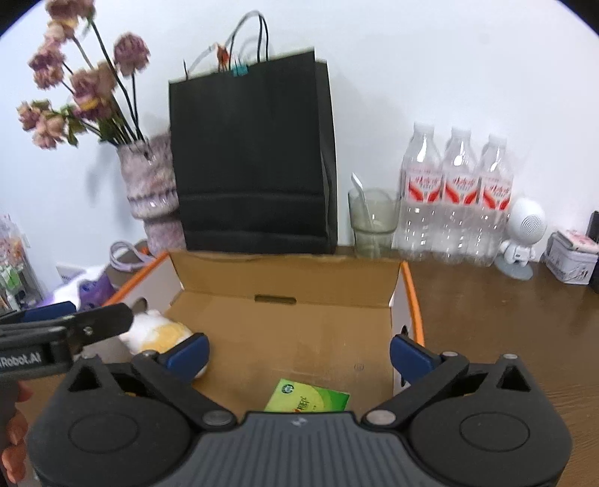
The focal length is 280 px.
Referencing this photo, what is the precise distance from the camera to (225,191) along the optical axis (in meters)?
0.408

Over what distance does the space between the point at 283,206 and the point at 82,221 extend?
77.5 cm

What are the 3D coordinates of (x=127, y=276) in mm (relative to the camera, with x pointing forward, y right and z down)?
(473, -339, 12)

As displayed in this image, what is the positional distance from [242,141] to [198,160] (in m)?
0.083

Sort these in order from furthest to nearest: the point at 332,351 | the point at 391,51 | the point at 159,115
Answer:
the point at 159,115
the point at 391,51
the point at 332,351

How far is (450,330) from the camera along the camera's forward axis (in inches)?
11.93

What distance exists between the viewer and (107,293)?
13.61 inches

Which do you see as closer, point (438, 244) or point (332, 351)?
point (332, 351)

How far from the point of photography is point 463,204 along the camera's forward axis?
0.370 m

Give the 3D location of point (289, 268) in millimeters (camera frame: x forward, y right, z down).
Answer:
(345, -14, -2)

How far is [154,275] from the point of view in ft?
1.141

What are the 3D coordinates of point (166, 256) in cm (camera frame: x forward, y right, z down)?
(37.2, -19.5, -2.1)

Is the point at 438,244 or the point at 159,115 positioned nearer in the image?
the point at 438,244

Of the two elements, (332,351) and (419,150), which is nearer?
(332,351)

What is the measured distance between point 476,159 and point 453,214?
10.3 cm

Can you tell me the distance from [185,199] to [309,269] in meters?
0.251

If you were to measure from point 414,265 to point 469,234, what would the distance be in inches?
4.38

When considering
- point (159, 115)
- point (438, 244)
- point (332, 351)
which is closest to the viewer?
point (332, 351)

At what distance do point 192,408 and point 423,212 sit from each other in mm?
425

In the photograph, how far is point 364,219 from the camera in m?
0.430

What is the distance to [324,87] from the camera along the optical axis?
32.8cm

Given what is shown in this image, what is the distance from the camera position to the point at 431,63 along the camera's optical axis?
12.23 inches

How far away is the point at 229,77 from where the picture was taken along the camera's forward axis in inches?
12.78
